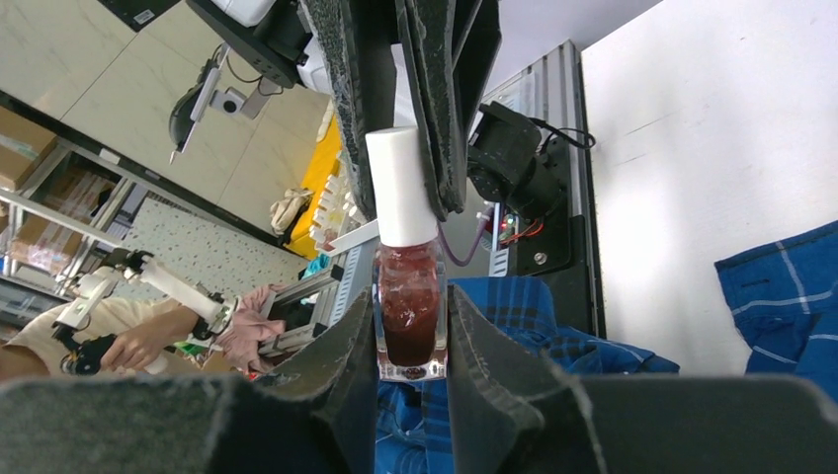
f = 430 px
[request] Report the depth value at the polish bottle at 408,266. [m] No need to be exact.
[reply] 0.11 m
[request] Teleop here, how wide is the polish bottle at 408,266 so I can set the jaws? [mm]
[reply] 18 mm
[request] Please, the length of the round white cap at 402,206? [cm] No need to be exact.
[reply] 3 cm
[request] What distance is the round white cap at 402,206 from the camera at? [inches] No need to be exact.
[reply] 4 in
